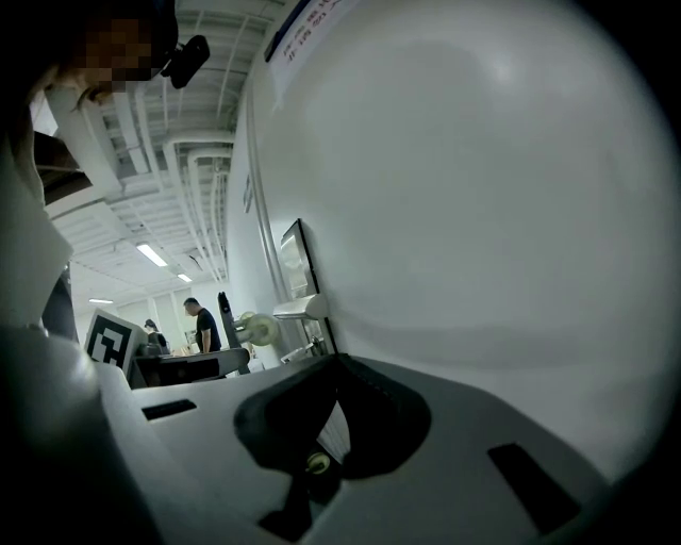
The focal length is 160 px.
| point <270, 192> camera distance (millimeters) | 302 |
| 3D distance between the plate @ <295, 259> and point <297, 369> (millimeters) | 186 |
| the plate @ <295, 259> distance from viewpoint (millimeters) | 248 |
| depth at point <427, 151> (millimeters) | 90 |
